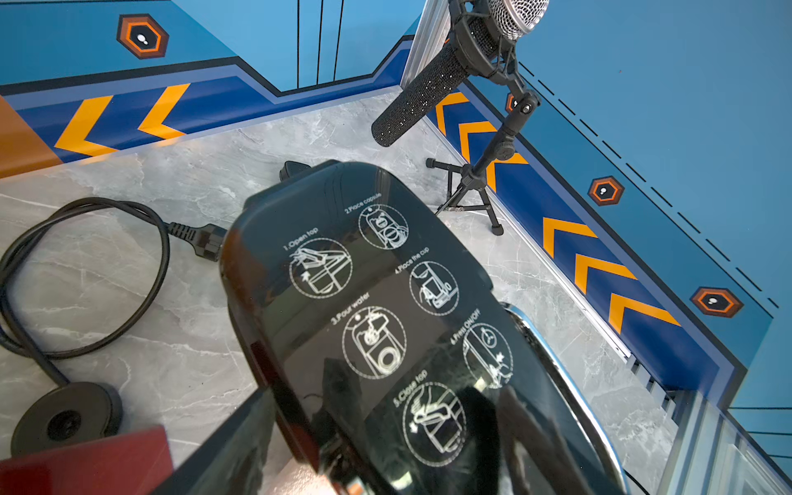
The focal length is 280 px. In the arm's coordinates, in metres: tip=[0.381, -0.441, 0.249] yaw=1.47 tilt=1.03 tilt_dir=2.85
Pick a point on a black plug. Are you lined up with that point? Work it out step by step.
Black plug: at (204, 238)
Going straight down, the gripper lands at: (387, 399)
Error right in the image ≈ -0.146 m
Error up in the image ≈ 0.156 m
Image right, in the arm's axes = (cos(yaw), sin(yaw)) = (cos(1.47), sin(1.47)) = (0.101, 0.995)
Image up, in the arm's axes = (-sin(yaw), cos(yaw)) = (-0.995, 0.101)
Move = error right × image right + error up × image up = -0.146 × (0.101, 0.995) + 0.156 × (-0.995, 0.101) = (-0.170, -0.130) m
New position = tip + move = (0.381, -0.441) + (-0.170, -0.130) = (0.211, -0.571) m
Length of the move = √((-0.170)² + (-0.130)²) = 0.214 m
Lined up (within 0.02 m)? 0.214 ≥ 0.02, so no
